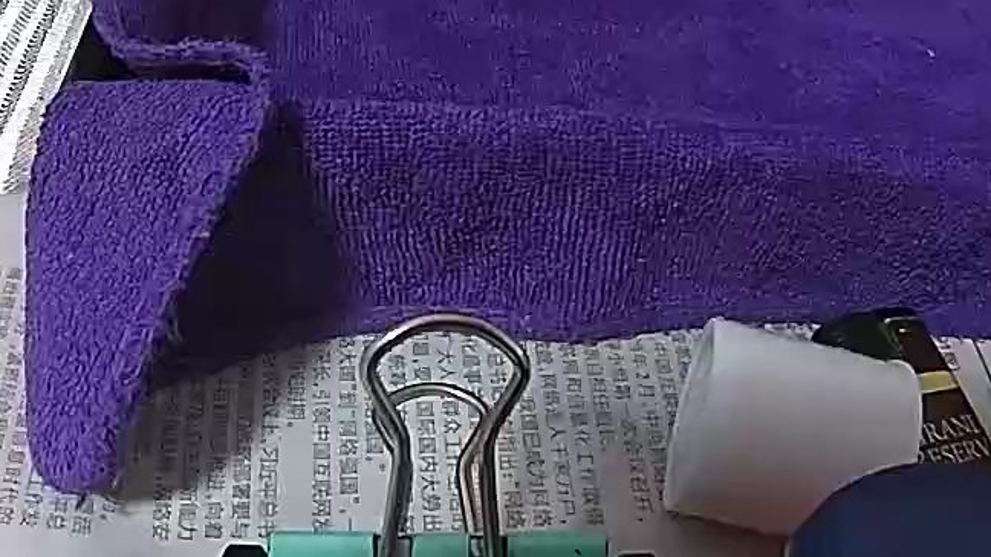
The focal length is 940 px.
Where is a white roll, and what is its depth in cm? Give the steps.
Pixel: (785, 420)
Endpoints: (774, 533), (818, 345)
Size in the image = sqrt((818 - 774)^2 + (533 - 345)^2) = 193 px
True size ≈ 2.6 cm
Distance = focal length * true size / size in the image = 940 * 2.6 / 193 = 12.7 cm
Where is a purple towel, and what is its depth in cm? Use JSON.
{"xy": [548, 46], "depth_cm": 20.1}
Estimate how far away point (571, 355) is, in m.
0.153
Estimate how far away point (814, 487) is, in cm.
11.6
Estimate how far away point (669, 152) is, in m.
0.133
